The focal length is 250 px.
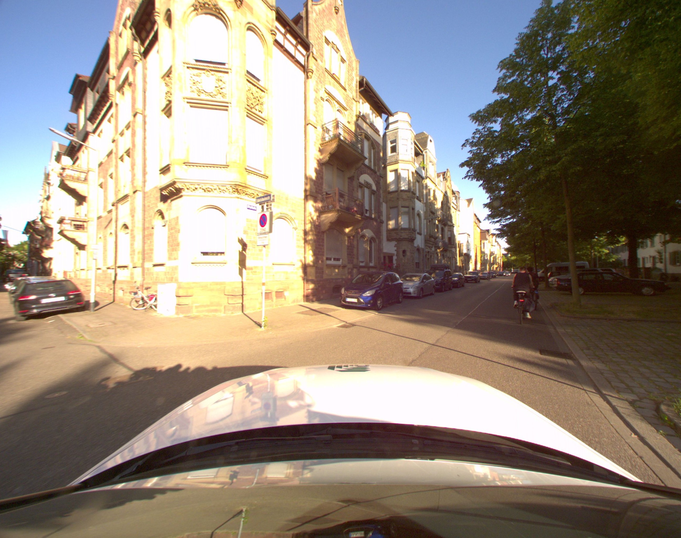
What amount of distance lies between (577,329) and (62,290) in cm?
1728

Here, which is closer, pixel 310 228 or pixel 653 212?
pixel 310 228

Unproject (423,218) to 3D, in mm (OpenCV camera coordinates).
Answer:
(8727, -5367, 28234)

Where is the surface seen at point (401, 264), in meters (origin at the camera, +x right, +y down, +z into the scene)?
(5.32, -0.28, 24.24)

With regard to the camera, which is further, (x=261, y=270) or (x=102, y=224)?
(x=102, y=224)

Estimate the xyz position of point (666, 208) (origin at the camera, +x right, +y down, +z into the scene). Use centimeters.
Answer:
(1442, -260, 1142)

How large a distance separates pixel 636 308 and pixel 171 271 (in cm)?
1824

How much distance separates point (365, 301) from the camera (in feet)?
33.6

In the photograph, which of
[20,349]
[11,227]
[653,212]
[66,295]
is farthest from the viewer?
[11,227]

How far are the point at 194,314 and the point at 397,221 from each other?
19403 mm

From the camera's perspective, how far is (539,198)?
42.4 ft

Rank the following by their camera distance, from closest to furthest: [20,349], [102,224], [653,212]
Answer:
[20,349] < [653,212] < [102,224]

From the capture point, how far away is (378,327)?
753 centimetres

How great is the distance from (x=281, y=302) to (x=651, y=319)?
41.6 ft

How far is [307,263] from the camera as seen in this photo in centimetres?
1241

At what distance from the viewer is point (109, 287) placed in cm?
1362

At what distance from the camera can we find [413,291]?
14.7 meters

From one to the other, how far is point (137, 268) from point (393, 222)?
64.4ft

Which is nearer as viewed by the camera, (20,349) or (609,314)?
(20,349)

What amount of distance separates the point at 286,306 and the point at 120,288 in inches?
340

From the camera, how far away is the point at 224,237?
955cm

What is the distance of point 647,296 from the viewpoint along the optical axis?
1398 cm

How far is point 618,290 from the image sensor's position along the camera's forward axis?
48.4 feet
